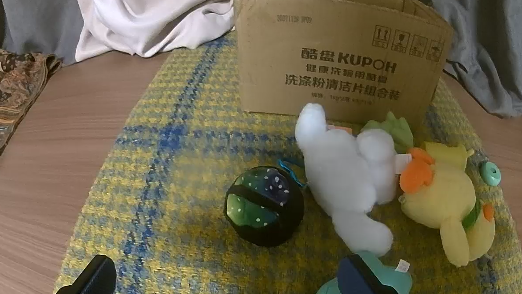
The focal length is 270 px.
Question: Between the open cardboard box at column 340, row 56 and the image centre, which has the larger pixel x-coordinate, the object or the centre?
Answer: The object.

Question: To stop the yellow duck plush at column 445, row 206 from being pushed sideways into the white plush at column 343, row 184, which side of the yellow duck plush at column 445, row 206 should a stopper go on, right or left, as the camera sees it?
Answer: Left.

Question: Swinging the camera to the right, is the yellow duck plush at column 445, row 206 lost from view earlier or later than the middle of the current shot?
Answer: Later.

